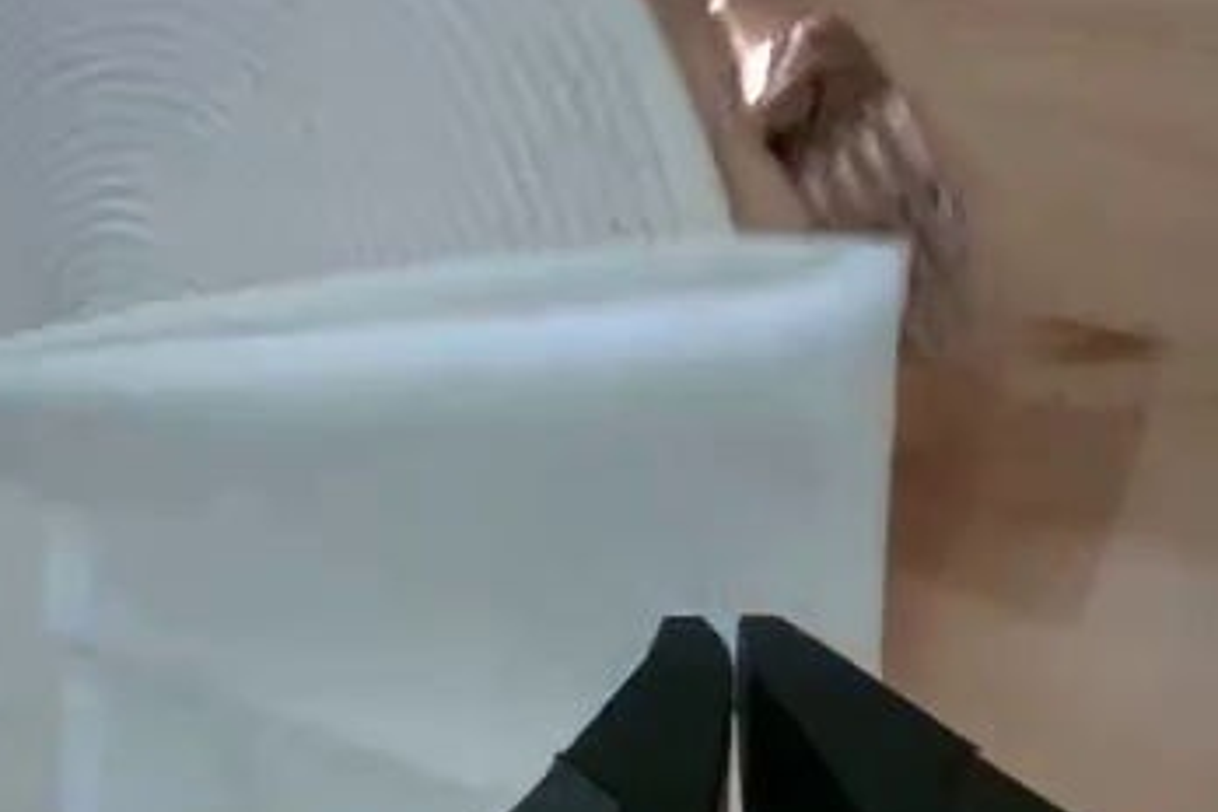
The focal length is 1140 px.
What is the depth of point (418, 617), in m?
0.240
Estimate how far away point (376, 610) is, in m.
0.246
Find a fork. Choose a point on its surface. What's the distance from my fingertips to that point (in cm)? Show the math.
Where the fingertips would meet: pixel (765, 674), depth ≈ 10.9 cm
Fork: pixel (817, 96), depth ≈ 18.6 cm
Forward = object depth − fingertip depth = 18.6 − 10.9 = 7.7 cm
Right of the fingertips ≈ 1.6 cm
Down from the fingertips ≈ -8.1 cm
Distance = √(forward² + right² + down²) = √(7.7² + 1.6² + (-8.1)²) = 11.3 cm
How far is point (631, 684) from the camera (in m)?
0.088
